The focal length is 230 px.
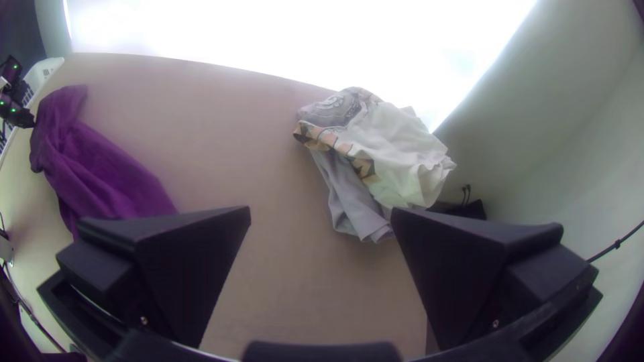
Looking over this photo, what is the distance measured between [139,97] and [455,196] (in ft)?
5.479

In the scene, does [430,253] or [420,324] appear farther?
[420,324]

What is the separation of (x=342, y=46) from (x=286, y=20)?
0.193m

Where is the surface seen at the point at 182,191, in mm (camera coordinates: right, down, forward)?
(-230, 62, 325)

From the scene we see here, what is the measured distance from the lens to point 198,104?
429 millimetres

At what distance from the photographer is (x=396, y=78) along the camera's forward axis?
2.411 feet

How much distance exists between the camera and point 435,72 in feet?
2.264

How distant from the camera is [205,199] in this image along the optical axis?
330 mm

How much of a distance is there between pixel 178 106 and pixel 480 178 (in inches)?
59.00

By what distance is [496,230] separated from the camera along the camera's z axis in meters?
0.049

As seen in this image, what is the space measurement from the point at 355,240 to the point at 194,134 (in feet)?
1.144

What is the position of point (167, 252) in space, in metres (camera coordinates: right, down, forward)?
(-0.042, 0.027, 0.048)

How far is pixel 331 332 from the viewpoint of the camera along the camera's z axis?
10.41 inches

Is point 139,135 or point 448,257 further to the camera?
point 139,135

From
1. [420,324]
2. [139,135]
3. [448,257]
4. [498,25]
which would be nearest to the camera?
[448,257]

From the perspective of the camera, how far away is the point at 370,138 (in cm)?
38.0

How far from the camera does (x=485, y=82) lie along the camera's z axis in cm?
67.3

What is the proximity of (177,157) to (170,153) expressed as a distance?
20 mm

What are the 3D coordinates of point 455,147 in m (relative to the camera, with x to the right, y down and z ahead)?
(0.640, -0.031, 0.978)

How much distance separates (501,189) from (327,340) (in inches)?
62.44

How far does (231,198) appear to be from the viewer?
346 mm

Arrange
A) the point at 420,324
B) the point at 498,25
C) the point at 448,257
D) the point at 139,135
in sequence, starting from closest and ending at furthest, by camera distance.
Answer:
the point at 448,257 → the point at 420,324 → the point at 139,135 → the point at 498,25

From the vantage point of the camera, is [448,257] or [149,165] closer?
[448,257]
